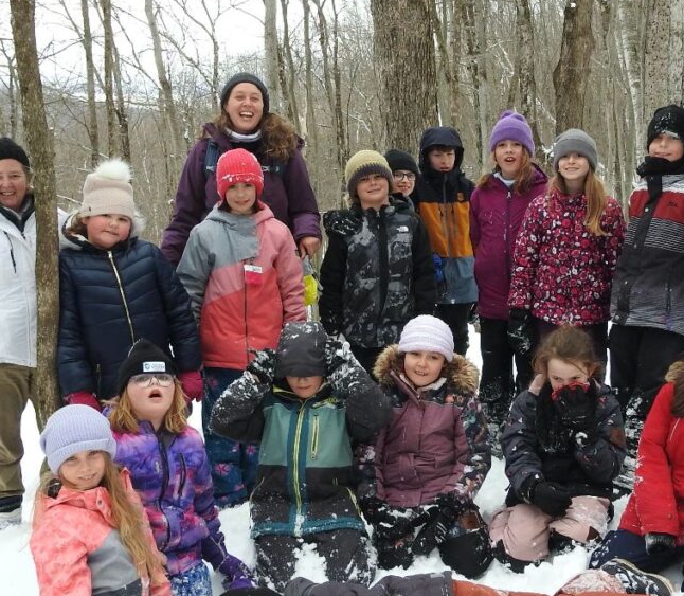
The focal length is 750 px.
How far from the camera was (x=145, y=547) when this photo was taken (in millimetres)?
3187

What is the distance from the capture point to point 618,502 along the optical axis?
12.9ft

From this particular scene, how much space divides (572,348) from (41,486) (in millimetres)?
2503

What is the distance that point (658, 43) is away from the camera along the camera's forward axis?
5352 mm

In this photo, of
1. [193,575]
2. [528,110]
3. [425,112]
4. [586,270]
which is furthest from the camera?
[528,110]

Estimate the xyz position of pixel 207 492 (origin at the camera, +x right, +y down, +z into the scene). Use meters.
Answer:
(-0.66, 0.96, 3.69)

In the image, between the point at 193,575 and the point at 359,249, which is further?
the point at 359,249

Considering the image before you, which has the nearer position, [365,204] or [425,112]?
[365,204]

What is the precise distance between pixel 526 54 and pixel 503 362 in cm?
628

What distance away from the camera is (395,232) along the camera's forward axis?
457 cm

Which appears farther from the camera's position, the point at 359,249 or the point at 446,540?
the point at 359,249

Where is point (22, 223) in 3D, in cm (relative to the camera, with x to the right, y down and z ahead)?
(-188, -44, 450)

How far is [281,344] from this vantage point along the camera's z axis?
390 cm

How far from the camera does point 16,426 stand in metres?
4.67

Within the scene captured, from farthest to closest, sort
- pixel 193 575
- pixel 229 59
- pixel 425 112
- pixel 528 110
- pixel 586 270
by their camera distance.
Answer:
pixel 229 59
pixel 528 110
pixel 425 112
pixel 586 270
pixel 193 575

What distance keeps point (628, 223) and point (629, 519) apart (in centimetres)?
156

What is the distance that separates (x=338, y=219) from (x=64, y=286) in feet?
5.28

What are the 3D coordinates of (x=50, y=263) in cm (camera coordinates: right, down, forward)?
(-153, -18, 400)

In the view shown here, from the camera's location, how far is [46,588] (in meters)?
2.96

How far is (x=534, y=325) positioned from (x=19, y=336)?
305 centimetres

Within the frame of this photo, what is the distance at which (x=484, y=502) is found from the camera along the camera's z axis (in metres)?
4.24

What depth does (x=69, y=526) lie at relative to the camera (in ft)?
9.92

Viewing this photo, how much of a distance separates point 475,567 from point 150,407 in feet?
5.73
